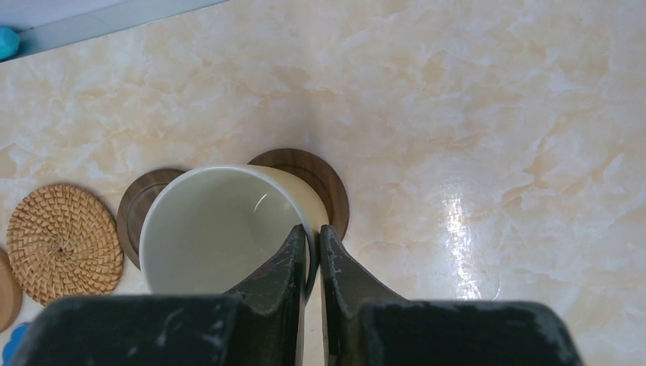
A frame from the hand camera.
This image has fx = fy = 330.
Q1. From fingertips to the ringed dark wooden disc at pixel (297, 162), what's the distance? I need it in cm. A rough figure will do. Answer in a sentence.
A1. From the fingertips, the distance to the ringed dark wooden disc at pixel (297, 162) comes to 10cm.

